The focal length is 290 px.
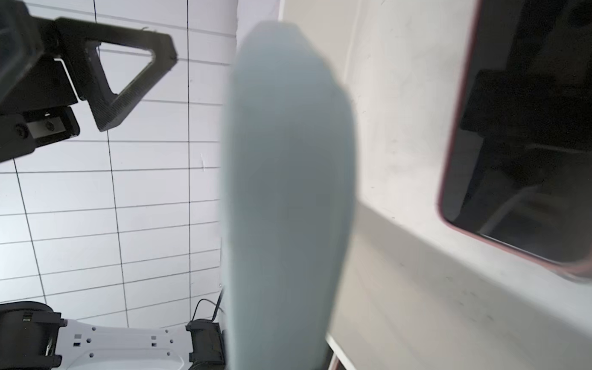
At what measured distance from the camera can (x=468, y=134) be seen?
6.78 inches

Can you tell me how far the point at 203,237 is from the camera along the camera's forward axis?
0.752m

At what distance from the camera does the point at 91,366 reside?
346mm

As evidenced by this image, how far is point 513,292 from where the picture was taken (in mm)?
172

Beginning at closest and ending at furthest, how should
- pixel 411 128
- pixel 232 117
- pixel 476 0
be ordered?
1. pixel 232 117
2. pixel 476 0
3. pixel 411 128

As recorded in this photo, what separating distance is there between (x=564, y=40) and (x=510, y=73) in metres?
0.020

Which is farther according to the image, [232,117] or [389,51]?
[389,51]

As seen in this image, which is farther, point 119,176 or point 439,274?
point 119,176

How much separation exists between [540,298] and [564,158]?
72mm

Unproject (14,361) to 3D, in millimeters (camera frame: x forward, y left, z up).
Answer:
(298, 339, -198)

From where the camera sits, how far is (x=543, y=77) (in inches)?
5.57

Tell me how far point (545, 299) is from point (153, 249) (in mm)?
739

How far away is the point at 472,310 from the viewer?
19.0 centimetres

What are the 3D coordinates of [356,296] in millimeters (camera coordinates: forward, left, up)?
(218, -44, -79)

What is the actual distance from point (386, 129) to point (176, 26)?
0.534 meters

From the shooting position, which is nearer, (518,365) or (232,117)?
(232,117)

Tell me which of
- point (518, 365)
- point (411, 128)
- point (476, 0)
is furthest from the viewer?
point (411, 128)

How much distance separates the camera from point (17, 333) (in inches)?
12.59

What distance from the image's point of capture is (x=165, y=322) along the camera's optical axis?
0.778 meters

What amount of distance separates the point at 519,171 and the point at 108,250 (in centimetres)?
76.5

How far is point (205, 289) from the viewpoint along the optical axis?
806 millimetres

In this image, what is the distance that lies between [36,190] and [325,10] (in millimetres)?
649

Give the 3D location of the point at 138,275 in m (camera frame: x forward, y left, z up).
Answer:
(0.698, 0.413, -0.221)
